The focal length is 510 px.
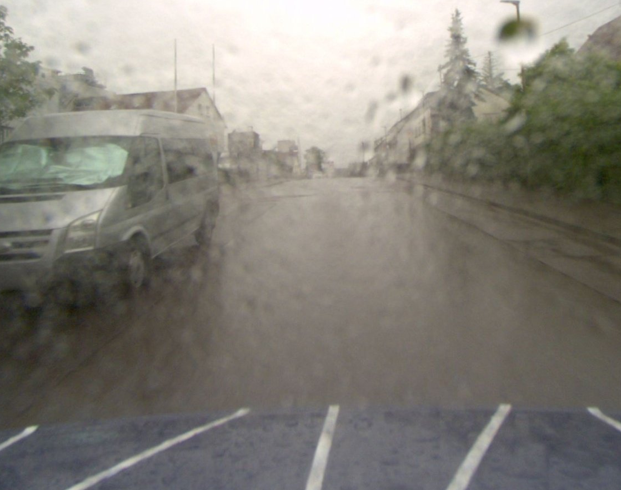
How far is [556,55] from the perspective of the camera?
1803 cm

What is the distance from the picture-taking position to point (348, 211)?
14.1 metres

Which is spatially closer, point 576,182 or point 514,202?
point 576,182

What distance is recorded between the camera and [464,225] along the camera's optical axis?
11238 mm

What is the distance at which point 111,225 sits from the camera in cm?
557

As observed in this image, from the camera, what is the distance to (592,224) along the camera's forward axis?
9.68m

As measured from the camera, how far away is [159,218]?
22.0 ft

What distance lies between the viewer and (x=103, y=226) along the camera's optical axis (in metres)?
5.36

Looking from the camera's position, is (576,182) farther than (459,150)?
No

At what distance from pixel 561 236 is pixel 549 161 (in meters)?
5.72

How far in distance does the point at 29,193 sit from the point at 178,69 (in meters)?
27.6

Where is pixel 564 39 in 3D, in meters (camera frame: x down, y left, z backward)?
(-7.72, -9.68, -17.56)

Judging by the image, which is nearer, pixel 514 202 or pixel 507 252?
pixel 507 252

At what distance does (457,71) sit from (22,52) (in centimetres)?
2768

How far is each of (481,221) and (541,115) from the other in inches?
217

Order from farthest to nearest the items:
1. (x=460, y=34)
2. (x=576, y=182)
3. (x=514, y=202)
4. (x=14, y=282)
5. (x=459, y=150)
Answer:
(x=460, y=34), (x=459, y=150), (x=514, y=202), (x=576, y=182), (x=14, y=282)

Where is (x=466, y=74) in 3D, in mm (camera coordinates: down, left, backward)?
(-11589, -10748, -32419)

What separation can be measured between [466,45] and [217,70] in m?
16.7

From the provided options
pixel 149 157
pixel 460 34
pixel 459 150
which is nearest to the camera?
pixel 149 157

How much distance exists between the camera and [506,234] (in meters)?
9.74

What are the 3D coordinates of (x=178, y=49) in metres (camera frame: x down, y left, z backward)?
(-12.27, 8.22, -30.48)

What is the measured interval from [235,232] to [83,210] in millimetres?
5751

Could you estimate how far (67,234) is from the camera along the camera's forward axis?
5.11m
